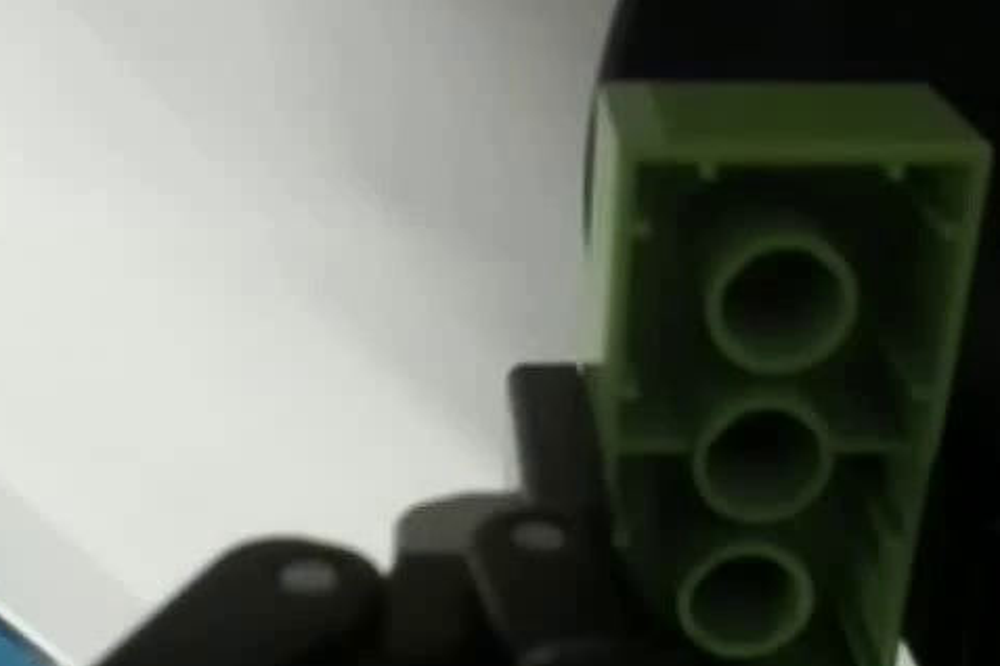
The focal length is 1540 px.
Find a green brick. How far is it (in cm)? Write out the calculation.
Pixel: (783, 193)
Edge pixels: (596, 407), (946, 407)
Size in pixels = 946 − 596 = 350 px
True size ≈ 3.1 cm
Depth = focal length × true size ÷ size in pixels = 1540 × 3.1 ÷ 350 = 13.6 cm
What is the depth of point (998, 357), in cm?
25.7
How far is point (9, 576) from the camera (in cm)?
33.0
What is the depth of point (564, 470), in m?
0.142
